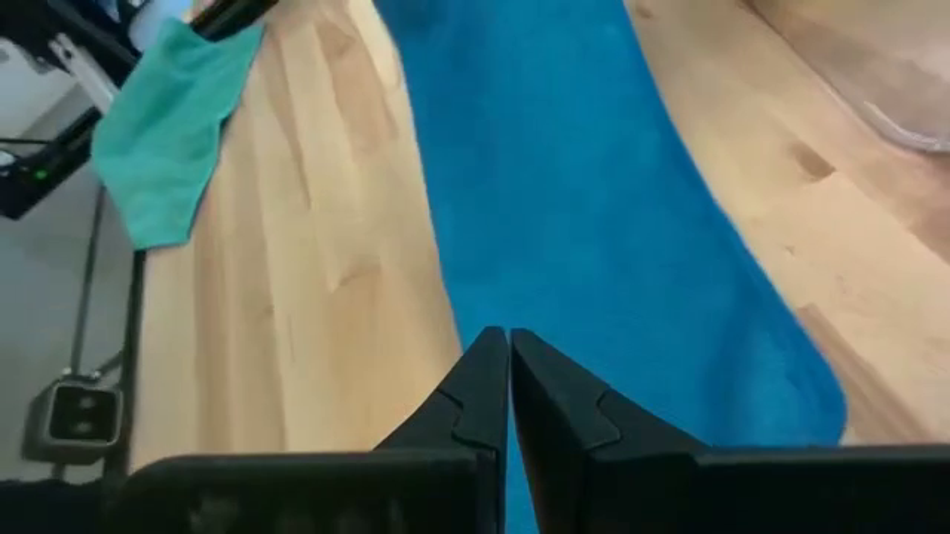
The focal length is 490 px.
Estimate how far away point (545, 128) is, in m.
0.273
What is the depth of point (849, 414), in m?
0.171
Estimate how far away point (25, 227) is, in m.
2.889
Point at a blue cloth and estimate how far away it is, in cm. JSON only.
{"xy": [591, 249], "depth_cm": 23.6}
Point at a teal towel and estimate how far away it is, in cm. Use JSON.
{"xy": [156, 138], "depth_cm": 50.4}
